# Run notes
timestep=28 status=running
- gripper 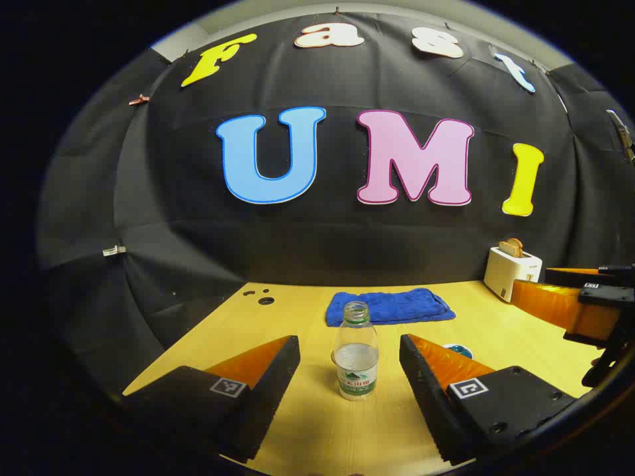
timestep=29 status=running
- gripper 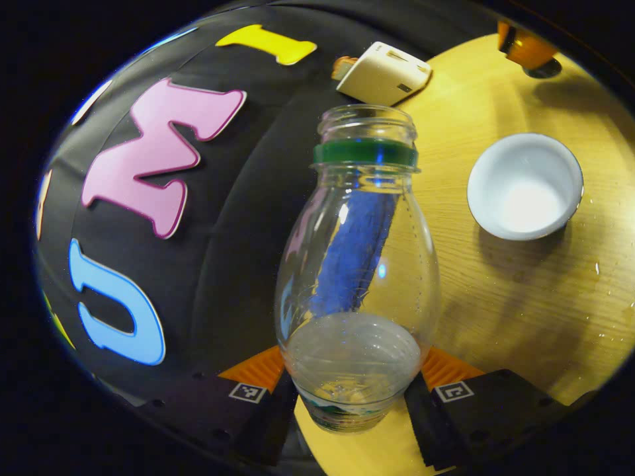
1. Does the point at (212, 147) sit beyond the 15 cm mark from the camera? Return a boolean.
true
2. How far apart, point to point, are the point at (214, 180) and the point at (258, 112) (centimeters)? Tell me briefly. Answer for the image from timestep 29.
Around 19.6 cm.
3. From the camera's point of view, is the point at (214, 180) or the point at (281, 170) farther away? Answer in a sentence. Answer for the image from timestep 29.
I think the point at (281, 170).
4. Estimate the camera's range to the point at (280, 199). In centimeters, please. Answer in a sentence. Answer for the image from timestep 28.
The point at (280, 199) sits about 59.2 cm away.
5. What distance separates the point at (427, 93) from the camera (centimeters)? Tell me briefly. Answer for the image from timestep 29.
31.4 cm, roughly.
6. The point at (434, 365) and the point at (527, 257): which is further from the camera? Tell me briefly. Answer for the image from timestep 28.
Looks like the point at (527, 257).
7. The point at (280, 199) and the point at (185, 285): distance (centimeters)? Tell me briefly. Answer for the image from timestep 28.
Roughly 51.8 cm.
